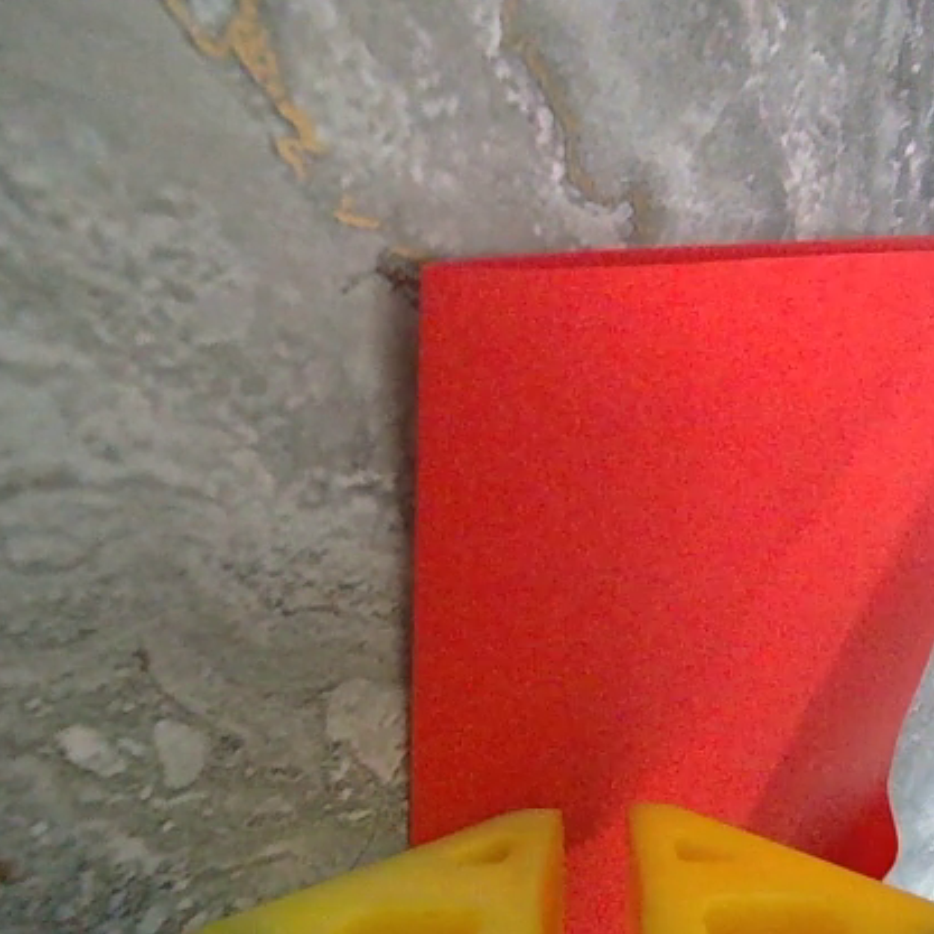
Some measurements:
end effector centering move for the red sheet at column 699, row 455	right: 0.011 meters, then up: 0.040 meters
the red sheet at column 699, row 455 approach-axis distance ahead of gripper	0.013 meters
